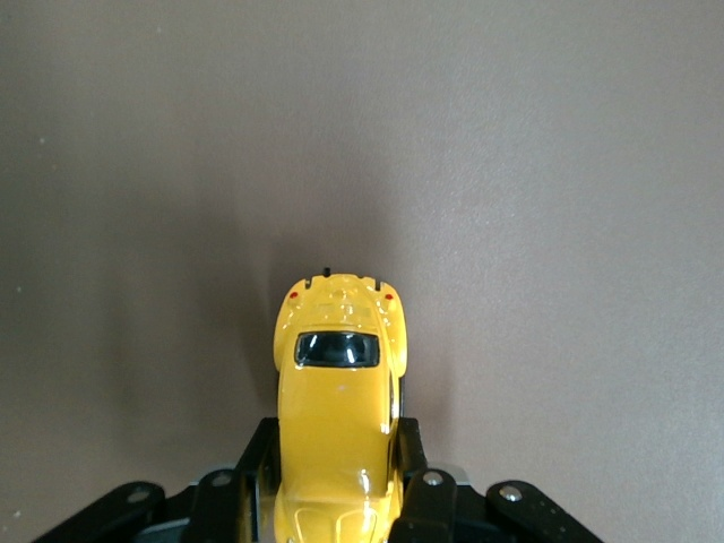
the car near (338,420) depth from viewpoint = 5 in
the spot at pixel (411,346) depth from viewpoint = 6 in
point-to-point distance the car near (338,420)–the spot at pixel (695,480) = 6 in
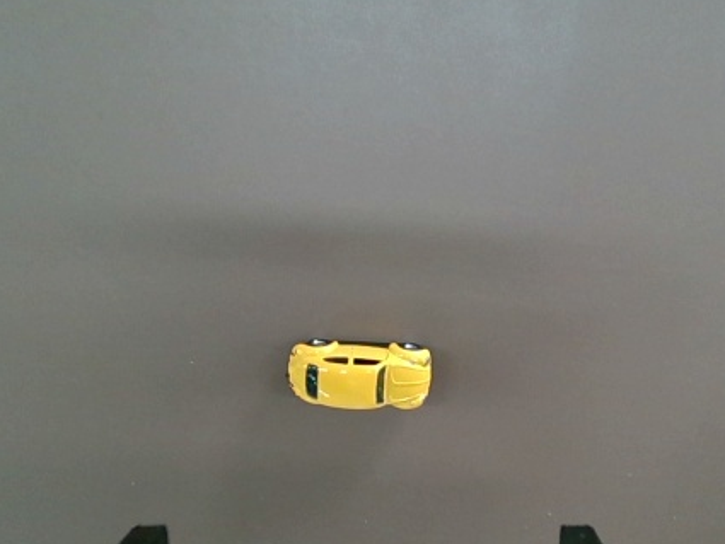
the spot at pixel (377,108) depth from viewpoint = 18 in
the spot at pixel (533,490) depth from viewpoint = 21 in
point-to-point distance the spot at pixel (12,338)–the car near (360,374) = 10 in
